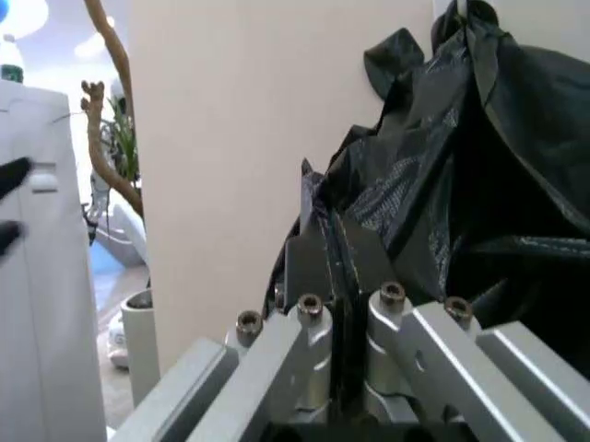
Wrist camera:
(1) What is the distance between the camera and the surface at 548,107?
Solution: 23 cm
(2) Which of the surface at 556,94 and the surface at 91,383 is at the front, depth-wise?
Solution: the surface at 556,94
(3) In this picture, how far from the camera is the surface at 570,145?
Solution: 23 cm
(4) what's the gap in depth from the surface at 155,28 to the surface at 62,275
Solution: 43 cm
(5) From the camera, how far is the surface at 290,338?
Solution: 7 cm
